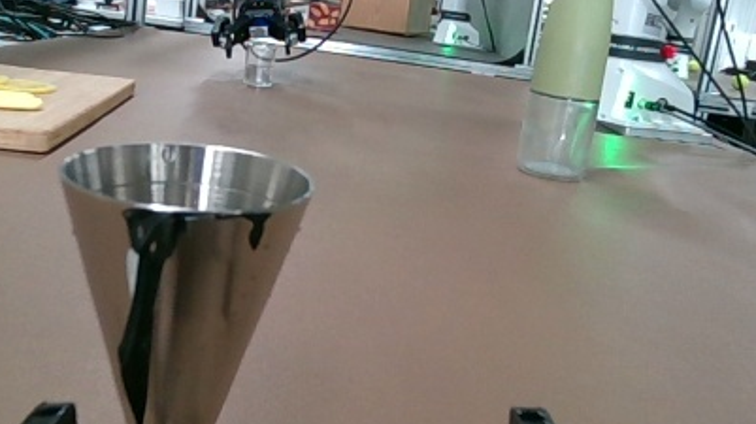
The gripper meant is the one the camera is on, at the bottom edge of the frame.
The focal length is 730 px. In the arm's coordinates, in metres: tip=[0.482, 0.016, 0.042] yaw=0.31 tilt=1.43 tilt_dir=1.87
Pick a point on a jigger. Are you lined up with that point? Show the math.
Jigger: pixel (187, 228)
Where the gripper would land if lowered vertically: (296, 419)
Offset right in the picture ≈ -0.021 m
Offset up in the picture ≈ -0.031 m (as if seen from straight overhead; perspective puts the point's pixel above the landing spot)
Picture right, in the arm's axes = (cos(yaw), sin(yaw)) = (cos(0.31), sin(0.31)) = (0.952, 0.305)
Picture up, in the arm's axes = (-sin(yaw), cos(yaw)) = (-0.305, 0.952)
Move = offset right × picture right + offset up × picture up = -0.021 × (0.952, 0.305) + (-0.031) × (-0.305, 0.952) = (-0.011, -0.036) m
Goal = tip + move = (0.482, 0.016) + (-0.011, -0.036) = (0.471, -0.020) m
Distance to move = √((-0.011)² + (-0.036)²) = 0.038 m
Lined up (within 0.02 m)? 0.038 ≥ 0.02, so no
